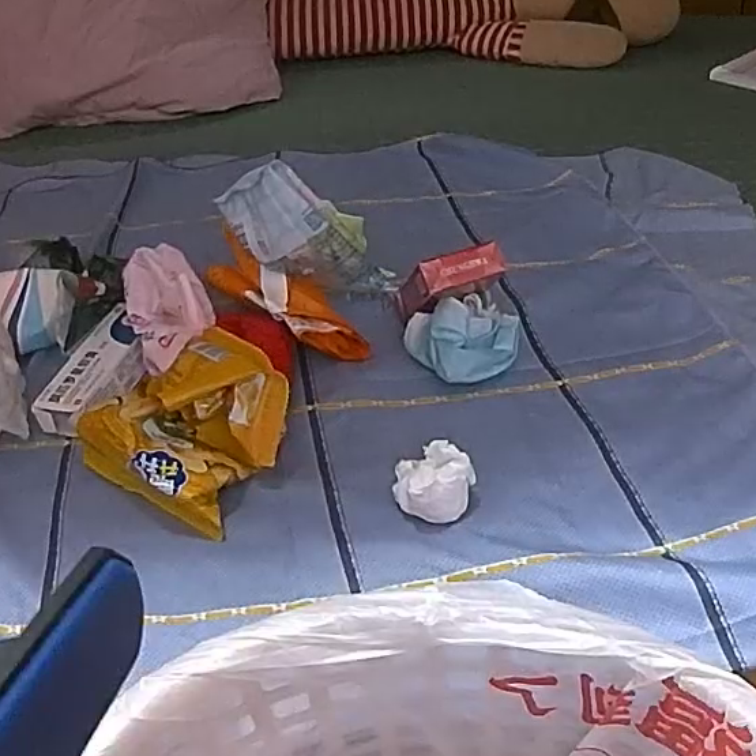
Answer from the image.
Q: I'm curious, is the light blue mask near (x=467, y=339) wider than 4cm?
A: Yes.
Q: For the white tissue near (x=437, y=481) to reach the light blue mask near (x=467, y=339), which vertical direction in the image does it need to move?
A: up
